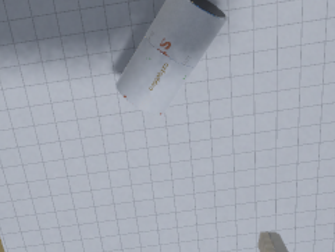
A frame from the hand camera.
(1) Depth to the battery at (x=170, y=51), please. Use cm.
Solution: 24.0
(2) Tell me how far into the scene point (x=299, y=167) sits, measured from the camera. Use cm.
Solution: 30.6
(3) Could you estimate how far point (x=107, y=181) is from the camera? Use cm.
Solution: 29.8
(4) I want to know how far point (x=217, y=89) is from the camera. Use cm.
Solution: 27.9
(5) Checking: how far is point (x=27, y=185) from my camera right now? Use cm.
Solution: 29.4
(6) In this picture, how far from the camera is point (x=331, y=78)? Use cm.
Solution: 28.3
